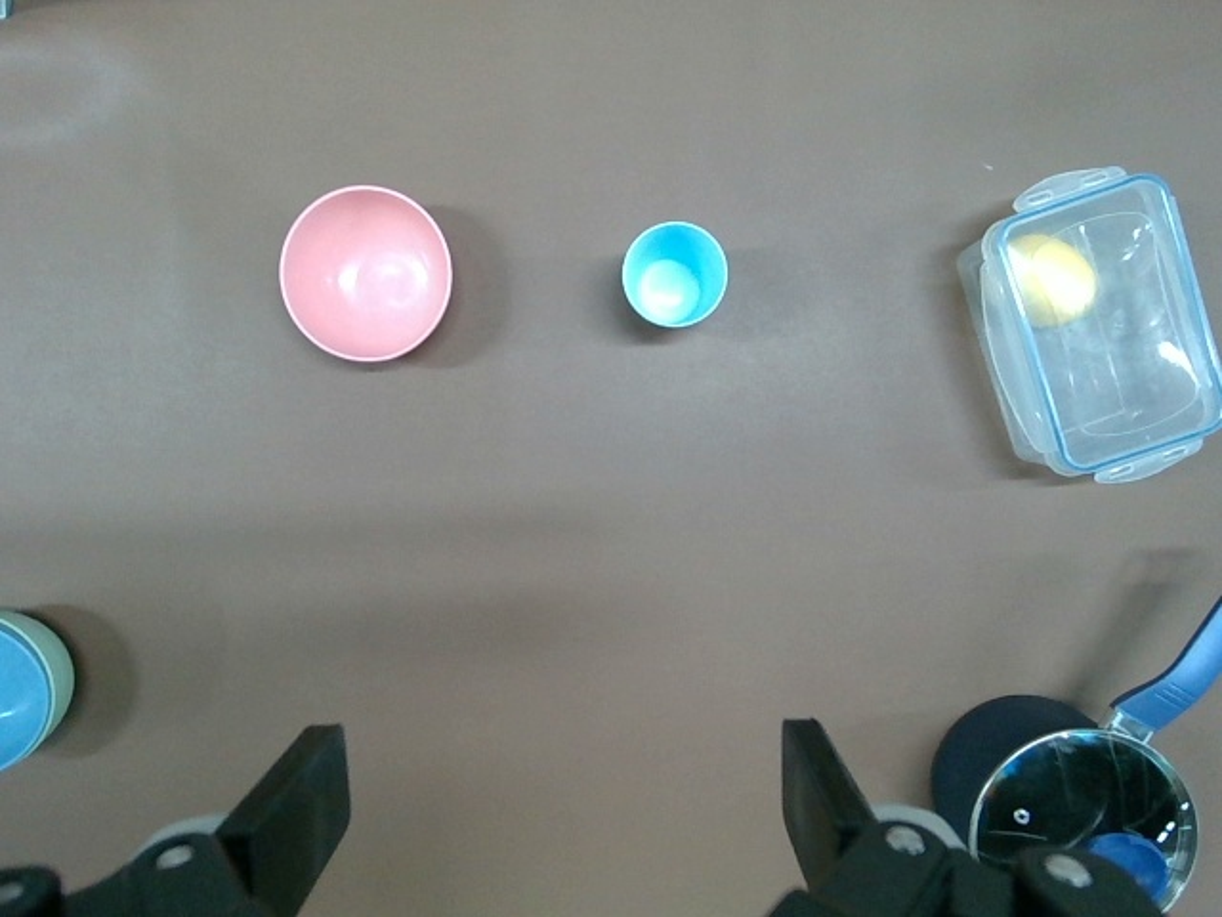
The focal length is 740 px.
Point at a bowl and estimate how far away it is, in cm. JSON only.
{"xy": [367, 272], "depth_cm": 60.9}
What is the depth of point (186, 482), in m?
0.64
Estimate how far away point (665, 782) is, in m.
0.65
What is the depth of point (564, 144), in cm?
61.4
